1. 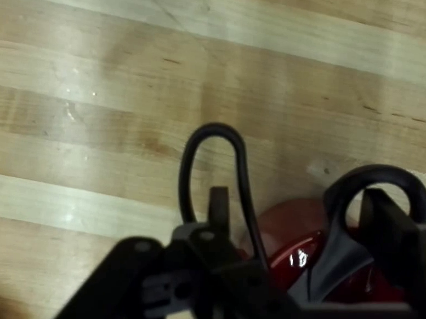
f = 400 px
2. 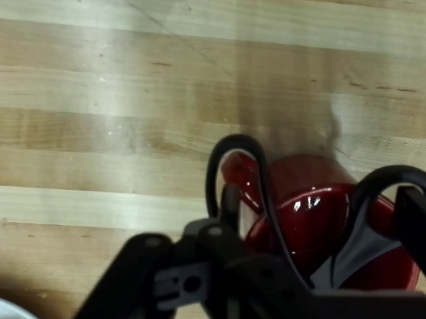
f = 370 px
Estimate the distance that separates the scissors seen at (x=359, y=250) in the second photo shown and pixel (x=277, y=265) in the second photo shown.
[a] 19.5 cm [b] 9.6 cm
[b]
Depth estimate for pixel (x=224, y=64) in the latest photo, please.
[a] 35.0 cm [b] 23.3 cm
[b]
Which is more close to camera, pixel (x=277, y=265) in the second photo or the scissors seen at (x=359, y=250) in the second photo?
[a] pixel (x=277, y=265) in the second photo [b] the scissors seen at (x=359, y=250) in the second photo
[a]
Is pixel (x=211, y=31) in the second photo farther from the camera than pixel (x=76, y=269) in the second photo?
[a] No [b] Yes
[a]
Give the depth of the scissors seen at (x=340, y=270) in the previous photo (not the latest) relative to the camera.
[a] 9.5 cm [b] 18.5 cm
[b]
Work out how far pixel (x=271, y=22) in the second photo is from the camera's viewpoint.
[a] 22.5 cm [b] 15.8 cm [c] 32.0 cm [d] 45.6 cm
[a]
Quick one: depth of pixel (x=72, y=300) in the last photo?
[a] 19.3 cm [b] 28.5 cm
[b]
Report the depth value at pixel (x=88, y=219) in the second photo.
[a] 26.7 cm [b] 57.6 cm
[a]
